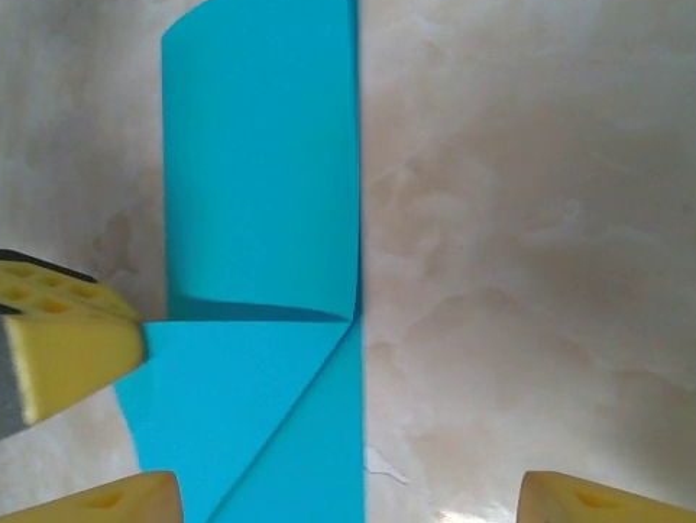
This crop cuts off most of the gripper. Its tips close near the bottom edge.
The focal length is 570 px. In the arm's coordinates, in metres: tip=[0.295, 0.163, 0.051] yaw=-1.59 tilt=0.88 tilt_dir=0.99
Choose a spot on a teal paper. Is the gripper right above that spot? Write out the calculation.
Teal paper: at (242, 403)
Where the gripper would land: (486, 446)
Gap right in the image ≈ -0.081 m
Gap up in the image ≈ -0.003 m
Image right, in the arm's axes = (cos(yaw), sin(yaw)) = (cos(-1.59), sin(-1.59)) = (-0.019, -1.000)
Image up, in the arm's axes = (-sin(yaw), cos(yaw)) = (1.000, -0.019)
Move = gap right × image right + gap up × image up = -0.081 × (-0.019, -1.000) + (-0.003) × (1.000, -0.019) = (-0.001, 0.081) m
Goal = tip + move = (0.295, 0.163) + (-0.001, 0.081) = (0.294, 0.244) m
Distance to move = √((-0.001)² + 0.081²) = 0.081 m
Lined up (within 0.02 m)? 0.081 ≥ 0.02, so no
